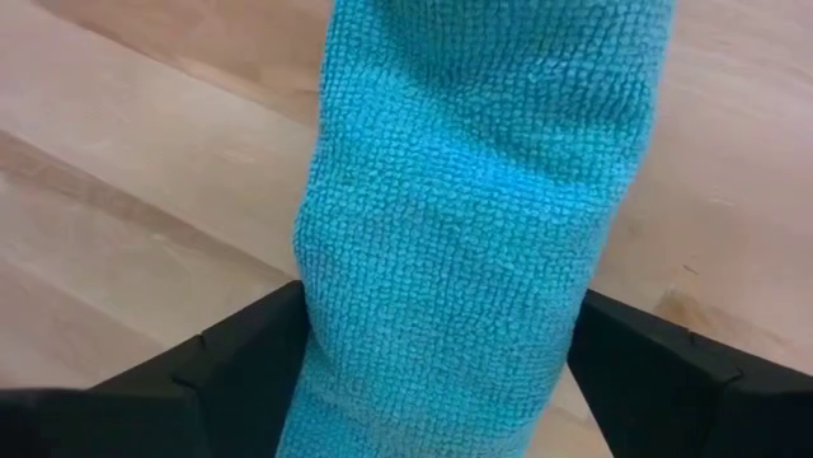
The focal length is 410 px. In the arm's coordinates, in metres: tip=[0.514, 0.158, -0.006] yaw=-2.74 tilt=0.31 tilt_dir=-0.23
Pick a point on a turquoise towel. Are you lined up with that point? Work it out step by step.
Turquoise towel: at (489, 93)
Spot straight below the gripper: (446, 300)
Gap right in the image ≈ 0.010 m
Gap up in the image ≈ 0.050 m
Image right, in the arm's axes = (cos(yaw), sin(yaw)) = (cos(-2.74), sin(-2.74)) = (-0.920, -0.391)
Image up, in the arm's axes = (-sin(yaw), cos(yaw)) = (0.391, -0.920)
Move = gap right × image right + gap up × image up = 0.010 × (-0.920, -0.391) + 0.050 × (0.391, -0.920) = (0.010, -0.050) m
Goal = tip + move = (0.514, 0.158) + (0.010, -0.050) = (0.524, 0.108) m
Distance to move = √(0.010² + (-0.050)²) = 0.051 m
Lined up (within 0.02 m)? 0.051 ≥ 0.02, so no
